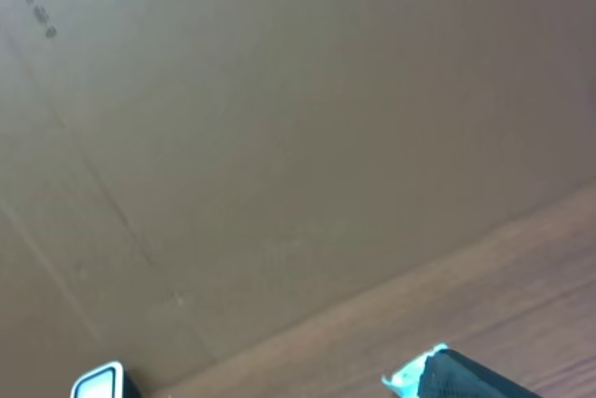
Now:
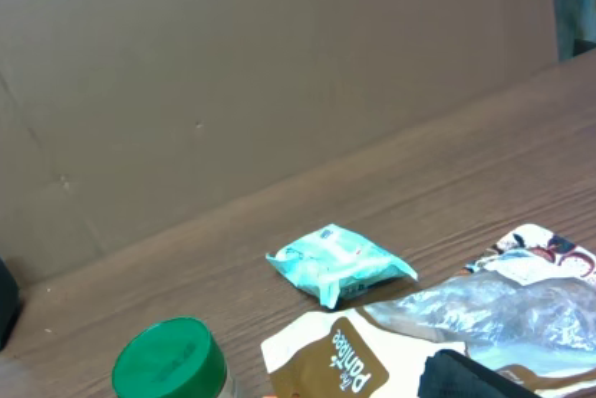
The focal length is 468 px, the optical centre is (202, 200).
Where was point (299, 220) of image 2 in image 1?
[405, 332]
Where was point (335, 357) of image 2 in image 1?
out of view
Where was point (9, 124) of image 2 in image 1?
[129, 252]
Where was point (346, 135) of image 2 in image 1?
[441, 236]
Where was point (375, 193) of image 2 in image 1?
[481, 304]
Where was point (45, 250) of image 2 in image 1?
[162, 359]
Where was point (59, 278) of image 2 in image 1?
[177, 385]
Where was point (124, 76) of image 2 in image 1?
[226, 204]
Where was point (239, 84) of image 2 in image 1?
[331, 200]
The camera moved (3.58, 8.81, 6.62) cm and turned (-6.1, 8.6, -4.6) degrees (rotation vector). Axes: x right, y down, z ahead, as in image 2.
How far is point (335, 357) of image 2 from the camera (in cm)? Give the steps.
Match in image 1: out of view, so can't triangulate
Estimated depth ≈ 28.6 cm
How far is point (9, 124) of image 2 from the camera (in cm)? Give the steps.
Match in image 1: (129, 252)
Lens distortion: small
Without the rotation = (129, 252) rotated by (6.1, -8.6, 4.6) degrees = (53, 194)
Disparity in y = 194 − 124 = 70 px
Pixels from centre = 194 − 200 = -6 px
Depth = (focal length × move down − pixels from centre × move ahead) / disparity = (468 × 8.81 − (-6) × 6.62) / 70 = (4123.08 − (-39.72)) / 70 = 4162.8 / 70 = 59.5 cm
